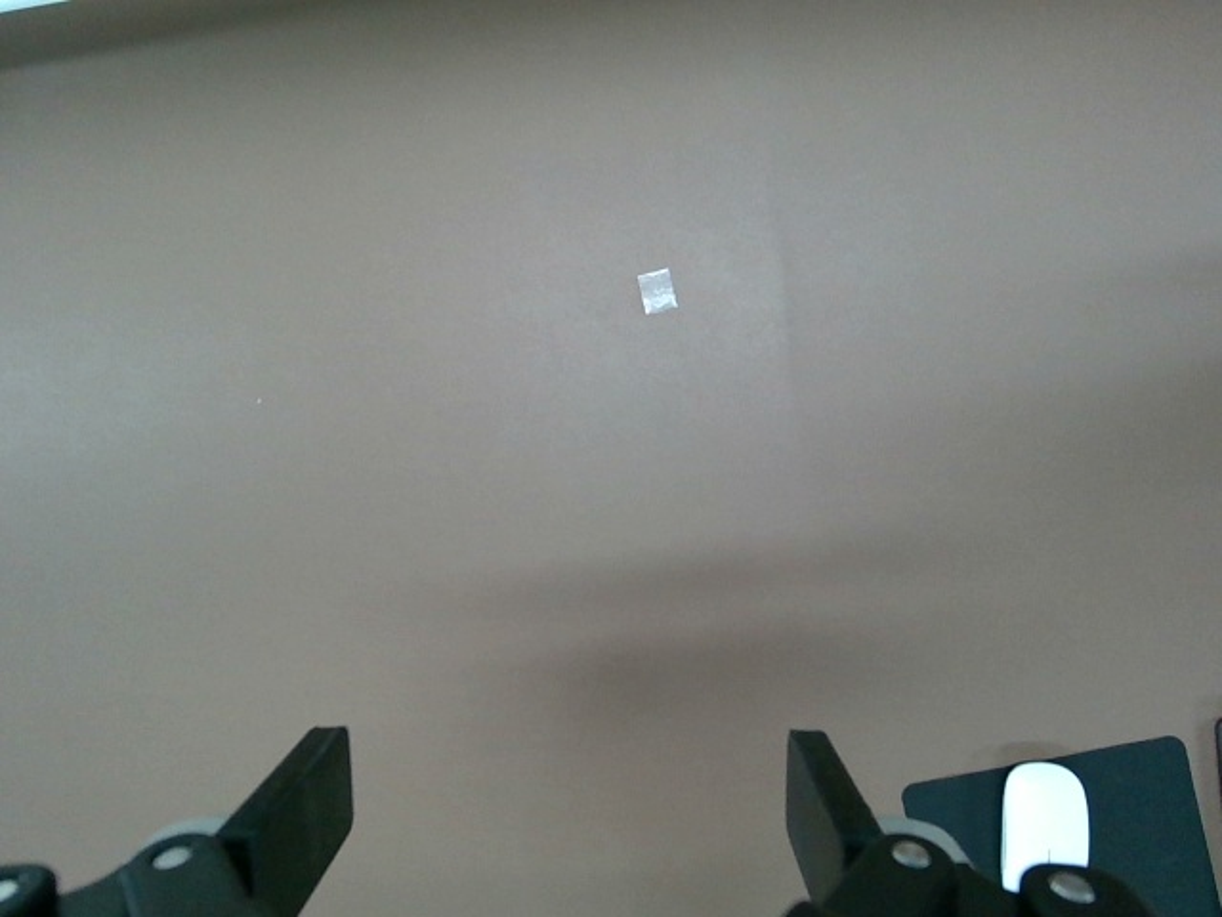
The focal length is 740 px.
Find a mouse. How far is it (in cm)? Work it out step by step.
Location: (1045, 820)
Opposite edges: (1001, 826), (1089, 826)
Size in pixels = 1089 - 1001 = 88 px
Physical size: about 6.0 cm
Depth = focal length * physical size / size in pixels = 740 * 6.0 / 88 = 50.5 cm
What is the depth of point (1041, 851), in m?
0.532
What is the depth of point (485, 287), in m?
0.562
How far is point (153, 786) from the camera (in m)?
0.626
